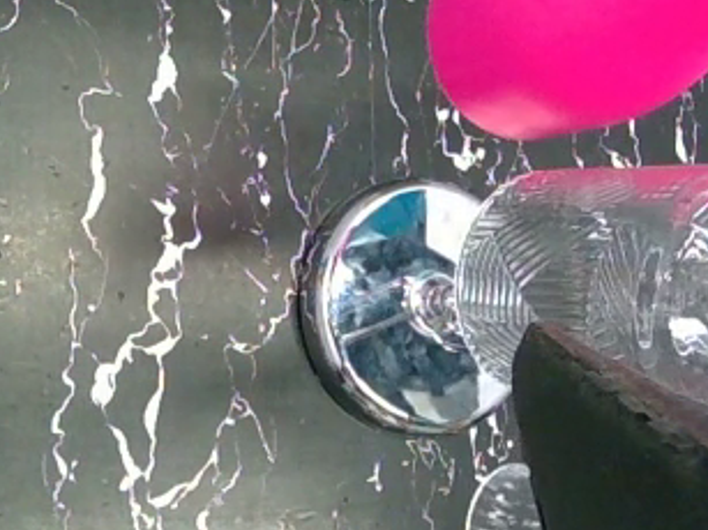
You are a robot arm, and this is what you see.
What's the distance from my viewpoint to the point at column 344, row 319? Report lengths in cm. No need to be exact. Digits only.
48

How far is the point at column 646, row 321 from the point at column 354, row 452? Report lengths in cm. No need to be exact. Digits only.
30

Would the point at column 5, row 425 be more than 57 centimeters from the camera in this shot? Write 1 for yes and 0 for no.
0

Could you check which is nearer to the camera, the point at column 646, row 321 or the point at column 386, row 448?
point at column 646, row 321

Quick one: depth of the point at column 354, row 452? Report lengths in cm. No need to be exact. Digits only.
50

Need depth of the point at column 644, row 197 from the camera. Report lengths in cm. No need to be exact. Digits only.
22

